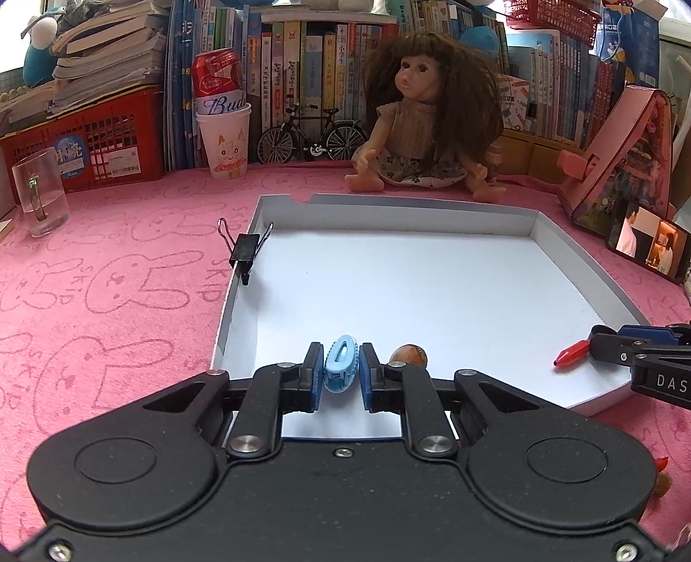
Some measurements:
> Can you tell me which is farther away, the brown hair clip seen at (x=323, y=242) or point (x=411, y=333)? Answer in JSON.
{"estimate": null}
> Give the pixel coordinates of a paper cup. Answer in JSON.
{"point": [225, 141]}
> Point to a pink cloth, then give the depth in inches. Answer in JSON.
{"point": [108, 285], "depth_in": 8}
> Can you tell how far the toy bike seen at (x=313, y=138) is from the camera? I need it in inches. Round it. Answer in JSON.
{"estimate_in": 18}
